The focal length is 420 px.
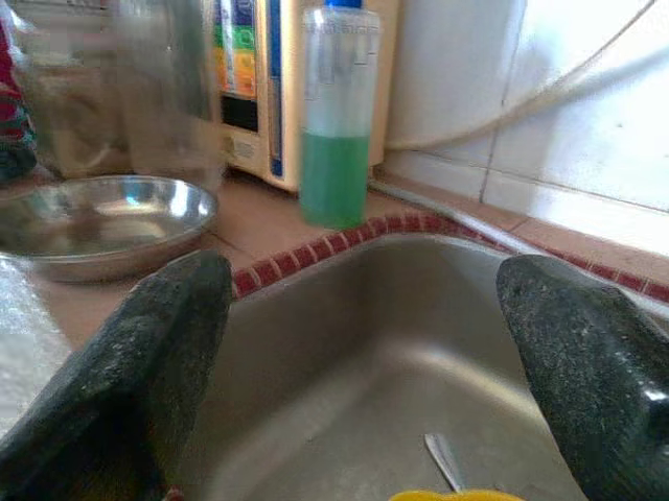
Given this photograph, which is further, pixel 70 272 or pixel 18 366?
pixel 70 272

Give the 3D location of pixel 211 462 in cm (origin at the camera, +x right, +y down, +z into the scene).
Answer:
(-9.3, 16.7, 31.6)

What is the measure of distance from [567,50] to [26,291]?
0.445 meters

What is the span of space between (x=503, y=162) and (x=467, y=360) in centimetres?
20.4

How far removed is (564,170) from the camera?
39.6 centimetres

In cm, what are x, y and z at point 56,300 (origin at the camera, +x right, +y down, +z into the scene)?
(-16.2, 3.3, 24.3)

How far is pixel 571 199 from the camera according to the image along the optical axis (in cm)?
39.9

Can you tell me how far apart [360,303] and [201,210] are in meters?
0.166

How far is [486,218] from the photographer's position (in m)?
0.419

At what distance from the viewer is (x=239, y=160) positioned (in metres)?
0.439

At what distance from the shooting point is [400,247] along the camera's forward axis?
402 mm

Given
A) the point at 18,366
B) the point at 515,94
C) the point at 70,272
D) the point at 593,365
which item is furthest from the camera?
the point at 515,94

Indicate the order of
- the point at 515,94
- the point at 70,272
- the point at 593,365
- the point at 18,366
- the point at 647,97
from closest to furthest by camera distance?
the point at 593,365, the point at 18,366, the point at 70,272, the point at 647,97, the point at 515,94

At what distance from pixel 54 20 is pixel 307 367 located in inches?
15.25

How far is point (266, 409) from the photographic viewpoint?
1.118 ft

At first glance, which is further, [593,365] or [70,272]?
[70,272]

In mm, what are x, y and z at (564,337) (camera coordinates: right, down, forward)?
(40, 17, 73)

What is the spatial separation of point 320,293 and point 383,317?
0.322ft

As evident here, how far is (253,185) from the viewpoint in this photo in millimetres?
461

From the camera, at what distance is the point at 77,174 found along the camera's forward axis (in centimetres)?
42.1

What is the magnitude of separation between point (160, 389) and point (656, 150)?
41.9 cm

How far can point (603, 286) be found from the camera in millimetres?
74

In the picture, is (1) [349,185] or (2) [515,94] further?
(2) [515,94]
